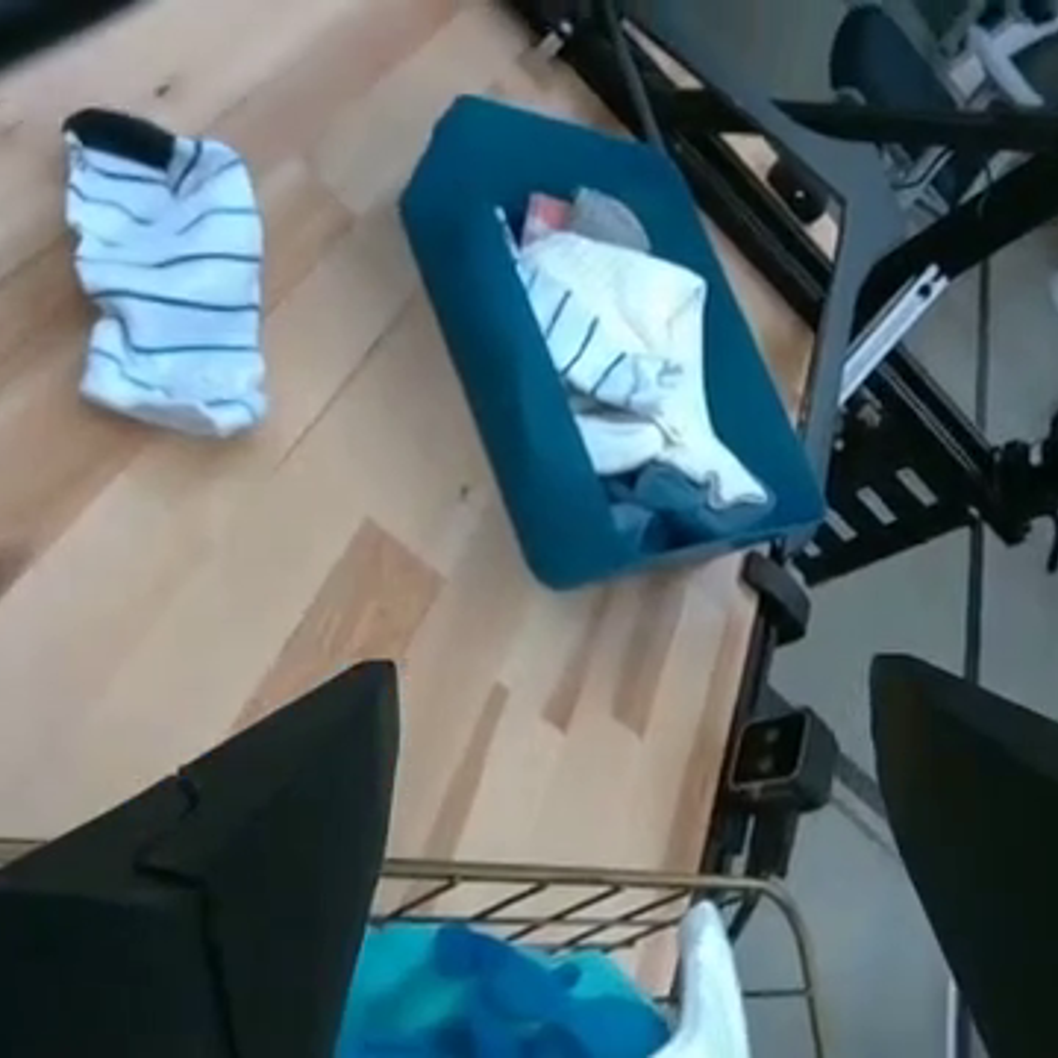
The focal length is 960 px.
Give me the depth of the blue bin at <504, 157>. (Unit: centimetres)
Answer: 51.7 cm.
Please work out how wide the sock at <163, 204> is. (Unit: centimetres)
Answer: 7.1 cm.
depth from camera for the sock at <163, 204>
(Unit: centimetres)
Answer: 39.9 cm.
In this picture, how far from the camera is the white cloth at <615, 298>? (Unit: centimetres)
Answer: 50.8 cm.
